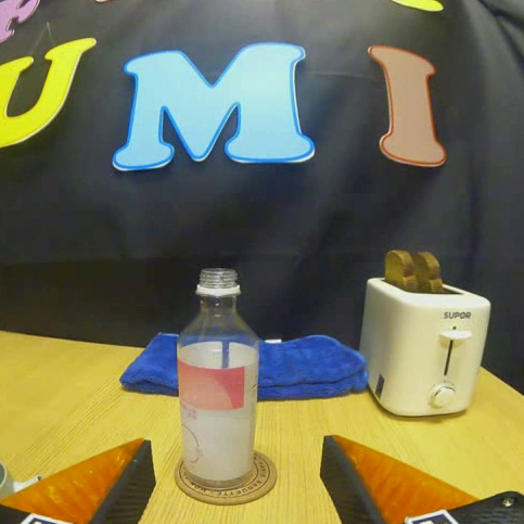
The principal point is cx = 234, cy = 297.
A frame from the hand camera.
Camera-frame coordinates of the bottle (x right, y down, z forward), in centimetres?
(-1.1, 6.9, 21.2)
